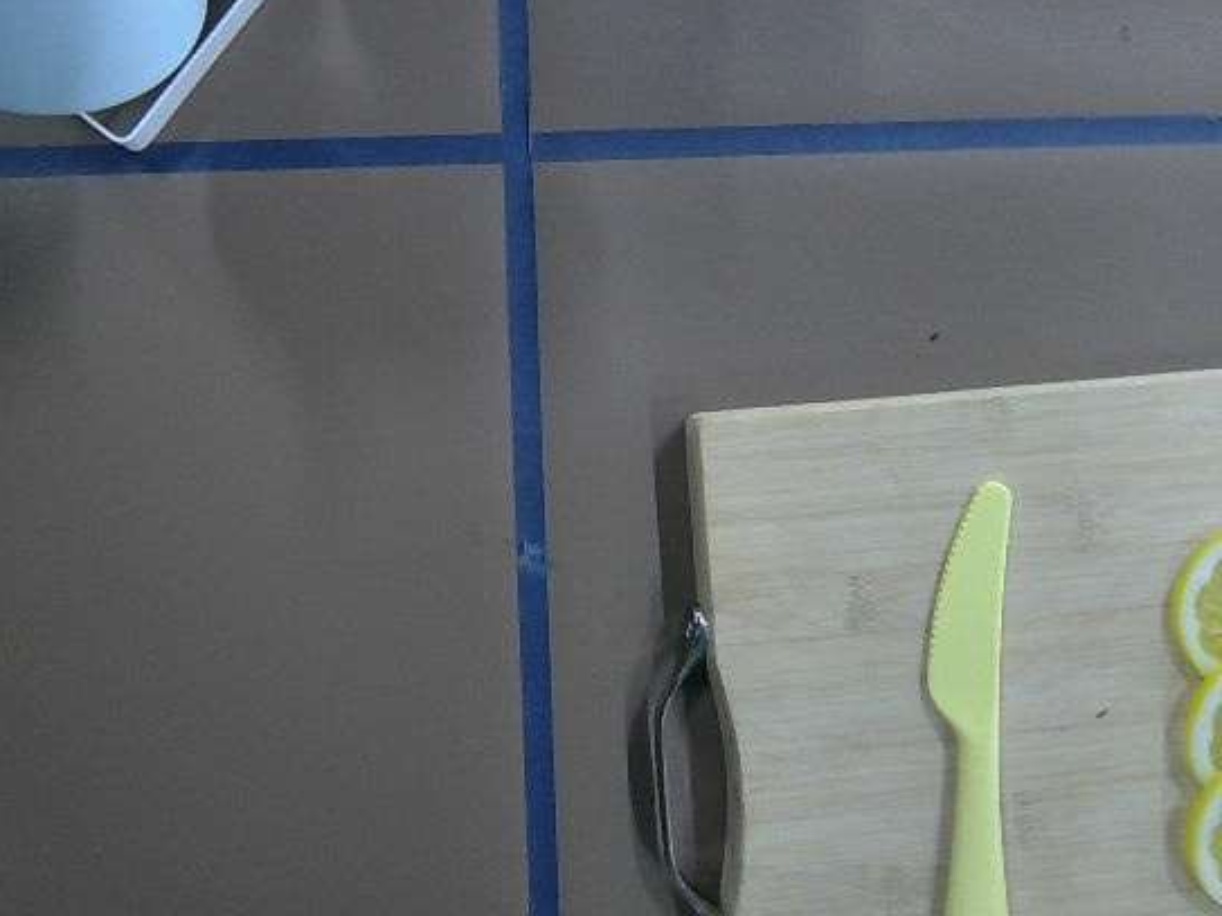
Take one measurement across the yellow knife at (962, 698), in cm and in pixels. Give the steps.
Physical span ~ 2.1 cm
Edges: (932, 698), (997, 699)
Span in the image = sqrt((997 - 932)**2 + (699 - 698)**2) = 65 px
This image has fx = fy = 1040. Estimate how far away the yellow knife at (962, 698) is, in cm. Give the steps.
Distance from the camera = focal length * physical span / span in the image = 1040 * 2.1 / 65 = 33.6 cm
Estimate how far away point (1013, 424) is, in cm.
33.4
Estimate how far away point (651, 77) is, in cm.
34.5
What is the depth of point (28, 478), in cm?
33.5
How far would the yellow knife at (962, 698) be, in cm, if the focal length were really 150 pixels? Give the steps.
Distance from the camera = focal length * physical span / span in the image = 150 * 2.1 / 65 = 4.8 cm
